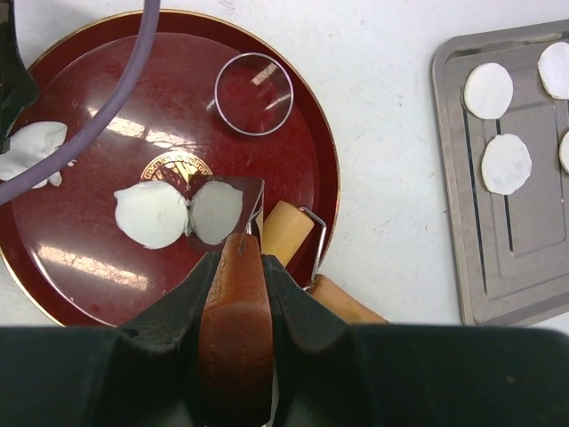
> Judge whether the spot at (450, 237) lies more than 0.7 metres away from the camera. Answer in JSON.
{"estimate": false}
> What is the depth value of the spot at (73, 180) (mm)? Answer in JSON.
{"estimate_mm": 316}
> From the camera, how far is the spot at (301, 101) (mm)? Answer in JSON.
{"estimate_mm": 367}
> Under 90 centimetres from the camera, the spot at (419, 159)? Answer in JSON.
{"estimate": true}
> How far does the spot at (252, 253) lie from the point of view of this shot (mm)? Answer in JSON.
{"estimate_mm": 134}
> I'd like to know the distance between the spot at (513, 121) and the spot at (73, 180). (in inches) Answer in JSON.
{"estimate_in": 18.8}
